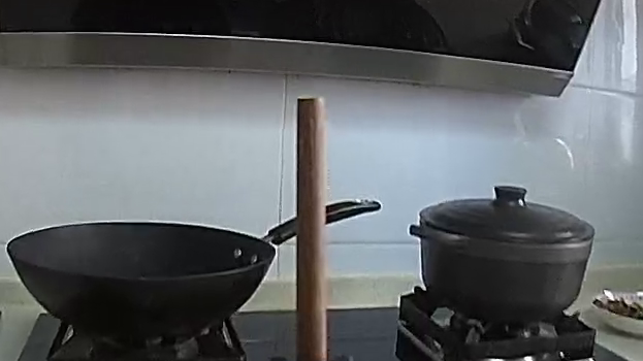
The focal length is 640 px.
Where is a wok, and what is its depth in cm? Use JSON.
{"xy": [121, 281], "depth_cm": 57.9}
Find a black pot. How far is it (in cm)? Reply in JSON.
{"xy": [500, 257], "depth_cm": 72.8}
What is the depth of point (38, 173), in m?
0.933
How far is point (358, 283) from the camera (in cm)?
107.9
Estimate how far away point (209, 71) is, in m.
0.974
